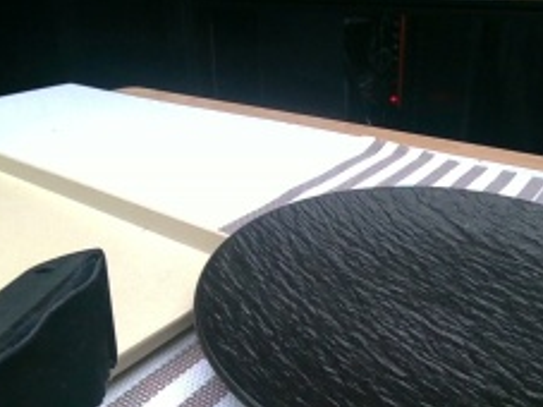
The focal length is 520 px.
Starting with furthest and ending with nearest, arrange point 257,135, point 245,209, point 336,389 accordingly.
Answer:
1. point 257,135
2. point 245,209
3. point 336,389

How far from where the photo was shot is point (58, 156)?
47.6cm

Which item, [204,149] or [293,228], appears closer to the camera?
[293,228]

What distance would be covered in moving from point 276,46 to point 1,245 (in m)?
1.52

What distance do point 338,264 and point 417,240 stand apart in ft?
0.16

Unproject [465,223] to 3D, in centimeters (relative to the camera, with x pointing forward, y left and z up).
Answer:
(28.2, -10.8, -1.1)

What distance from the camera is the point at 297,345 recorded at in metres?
0.20

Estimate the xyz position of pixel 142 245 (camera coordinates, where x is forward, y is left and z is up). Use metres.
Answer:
(0.310, 0.075, -0.025)

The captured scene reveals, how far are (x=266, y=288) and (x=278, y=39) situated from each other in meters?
1.59

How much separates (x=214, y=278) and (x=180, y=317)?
0.02 meters

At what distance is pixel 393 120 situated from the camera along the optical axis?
201.9cm

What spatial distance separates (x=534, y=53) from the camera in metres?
1.56

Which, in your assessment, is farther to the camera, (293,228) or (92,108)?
(92,108)

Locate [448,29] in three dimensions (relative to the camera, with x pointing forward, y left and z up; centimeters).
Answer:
(176.6, -60.6, 59.0)

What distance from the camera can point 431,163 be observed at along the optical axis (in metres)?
0.42

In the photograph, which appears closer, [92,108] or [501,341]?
[501,341]

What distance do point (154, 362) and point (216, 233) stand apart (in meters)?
0.09

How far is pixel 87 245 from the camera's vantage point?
31.3 cm

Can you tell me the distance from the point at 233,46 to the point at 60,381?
1.68m

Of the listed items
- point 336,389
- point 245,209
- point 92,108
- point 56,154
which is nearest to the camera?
point 336,389

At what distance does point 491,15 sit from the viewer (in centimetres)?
115.5

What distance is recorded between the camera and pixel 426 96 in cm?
188.5

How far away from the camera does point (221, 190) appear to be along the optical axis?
0.39 metres
